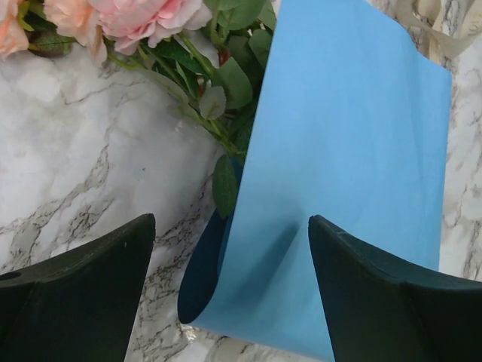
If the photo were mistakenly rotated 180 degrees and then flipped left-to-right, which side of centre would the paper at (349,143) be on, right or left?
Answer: right
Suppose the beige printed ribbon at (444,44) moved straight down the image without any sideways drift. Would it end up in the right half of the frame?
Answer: yes
